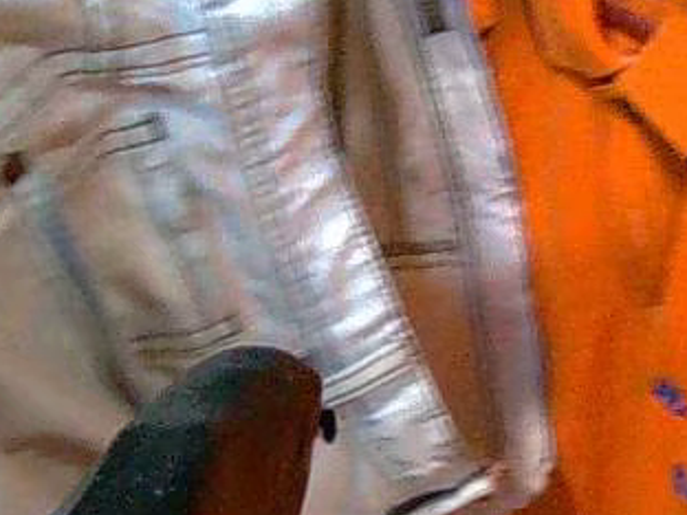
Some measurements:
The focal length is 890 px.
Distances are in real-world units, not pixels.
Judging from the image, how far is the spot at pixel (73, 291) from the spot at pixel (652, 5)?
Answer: Approximately 0.200 m.
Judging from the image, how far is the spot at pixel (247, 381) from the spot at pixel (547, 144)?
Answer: Approximately 0.303 m.
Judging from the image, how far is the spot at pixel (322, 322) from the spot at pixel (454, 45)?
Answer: Approximately 0.156 m.
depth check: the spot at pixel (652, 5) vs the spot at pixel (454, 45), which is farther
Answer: The farther one is the spot at pixel (454, 45).
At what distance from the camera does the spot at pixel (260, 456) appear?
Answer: Maybe 0.087 m.
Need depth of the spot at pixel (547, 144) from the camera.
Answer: The spot at pixel (547, 144) sits about 0.372 m away.
